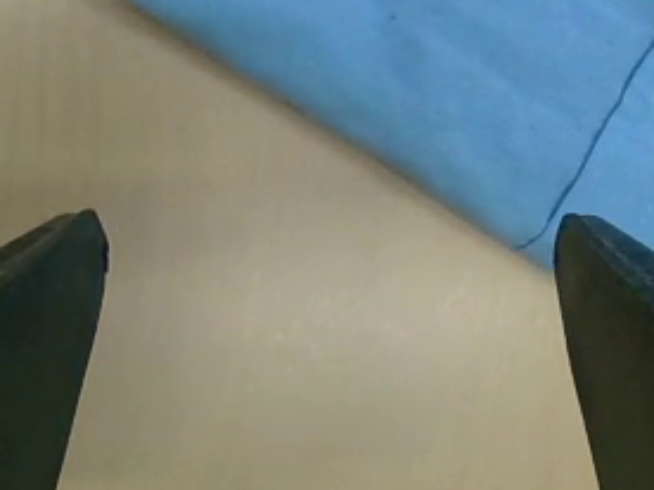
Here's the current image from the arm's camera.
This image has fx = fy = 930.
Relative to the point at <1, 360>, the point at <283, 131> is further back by eleven centimetres.
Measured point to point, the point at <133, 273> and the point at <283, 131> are five centimetres apart.
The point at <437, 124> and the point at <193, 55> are six centimetres apart.
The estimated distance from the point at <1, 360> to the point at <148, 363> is twelve centimetres.
